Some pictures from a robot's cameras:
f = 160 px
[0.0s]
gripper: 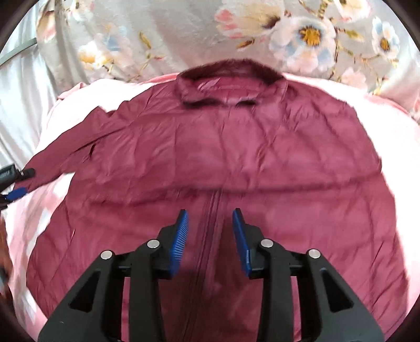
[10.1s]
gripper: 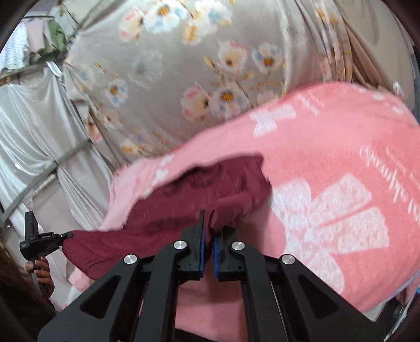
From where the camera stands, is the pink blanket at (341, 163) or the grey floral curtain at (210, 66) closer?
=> the pink blanket
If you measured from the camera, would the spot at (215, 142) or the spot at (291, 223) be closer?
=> the spot at (291, 223)
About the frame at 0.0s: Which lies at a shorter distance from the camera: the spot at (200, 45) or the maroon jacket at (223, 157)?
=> the maroon jacket at (223, 157)
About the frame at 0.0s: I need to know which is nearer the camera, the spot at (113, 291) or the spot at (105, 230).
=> the spot at (113, 291)
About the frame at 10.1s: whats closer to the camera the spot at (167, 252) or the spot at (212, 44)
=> the spot at (167, 252)
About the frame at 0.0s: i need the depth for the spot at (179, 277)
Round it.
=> 10 centimeters
